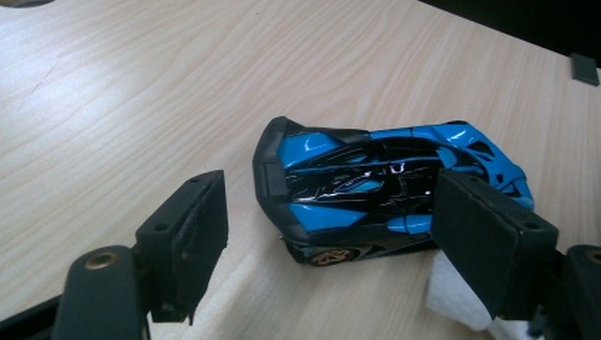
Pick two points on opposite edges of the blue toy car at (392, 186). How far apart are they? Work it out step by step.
Real size ≈ 6.4 cm
Endpoints: (391, 253), (394, 129)
Apparent size = √((394 − 391)² + (253 − 129)²) = 124 px
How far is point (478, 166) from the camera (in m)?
0.162
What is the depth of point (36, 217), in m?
0.142
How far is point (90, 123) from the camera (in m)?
0.178
